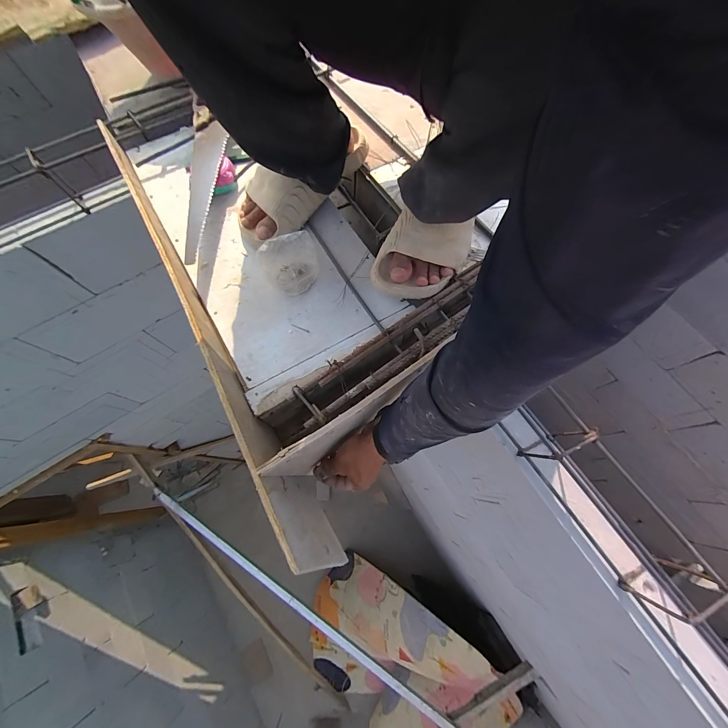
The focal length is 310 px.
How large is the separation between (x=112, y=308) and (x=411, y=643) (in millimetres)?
2508

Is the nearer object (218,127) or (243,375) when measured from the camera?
(243,375)

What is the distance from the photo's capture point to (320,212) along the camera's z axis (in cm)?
56.8

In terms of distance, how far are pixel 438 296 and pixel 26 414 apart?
4.774 ft

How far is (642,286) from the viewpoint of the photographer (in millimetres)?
154

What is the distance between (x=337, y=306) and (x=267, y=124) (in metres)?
0.251

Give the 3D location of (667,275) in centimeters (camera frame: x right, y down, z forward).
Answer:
(14.2, -4.1, 14.5)

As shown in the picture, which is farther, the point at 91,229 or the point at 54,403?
the point at 54,403

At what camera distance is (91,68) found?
0.706 metres

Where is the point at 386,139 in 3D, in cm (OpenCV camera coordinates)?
(4.5, -44.8, 62.0)

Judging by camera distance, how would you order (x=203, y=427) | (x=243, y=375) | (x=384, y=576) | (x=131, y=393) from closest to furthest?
(x=243, y=375) < (x=131, y=393) < (x=203, y=427) < (x=384, y=576)

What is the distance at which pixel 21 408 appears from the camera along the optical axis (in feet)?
3.468

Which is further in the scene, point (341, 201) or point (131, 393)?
point (131, 393)

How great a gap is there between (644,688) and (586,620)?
0.101m

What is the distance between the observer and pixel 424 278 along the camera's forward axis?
472 millimetres

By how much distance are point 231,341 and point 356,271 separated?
0.230m

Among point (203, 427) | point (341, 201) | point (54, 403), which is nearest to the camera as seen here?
point (341, 201)

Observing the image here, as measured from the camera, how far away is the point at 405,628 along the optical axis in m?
2.105

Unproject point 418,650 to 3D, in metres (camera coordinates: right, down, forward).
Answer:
(0.348, 1.813, 1.966)

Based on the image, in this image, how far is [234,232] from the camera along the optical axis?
56.3 centimetres

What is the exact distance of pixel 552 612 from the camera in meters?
0.751

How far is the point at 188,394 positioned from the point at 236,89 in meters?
1.571

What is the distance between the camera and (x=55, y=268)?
2.452 feet
